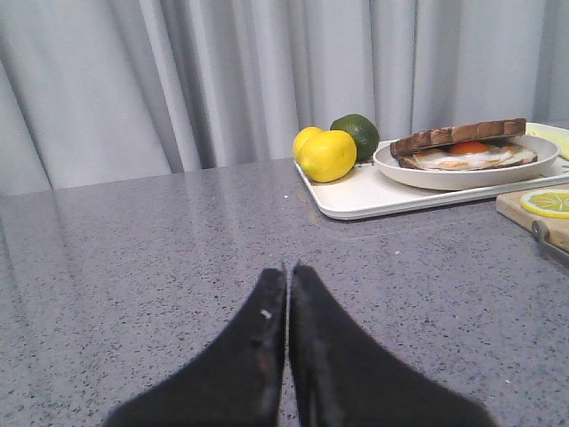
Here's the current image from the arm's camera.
Q: If the hand sits mid-frame, which side of it, right or left, has less room to spare because of the sandwich? Format: JSON
A: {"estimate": "right"}
Q: If the sandwich must end up exactly halfway across the photo, which way does it travel, left or right? Format: JSON
A: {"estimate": "left"}
